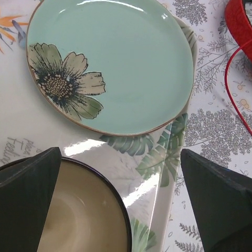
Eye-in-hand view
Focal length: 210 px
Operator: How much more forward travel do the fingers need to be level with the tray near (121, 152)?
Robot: 4.8 cm.
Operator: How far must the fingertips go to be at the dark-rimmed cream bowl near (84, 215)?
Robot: roughly 8.7 cm
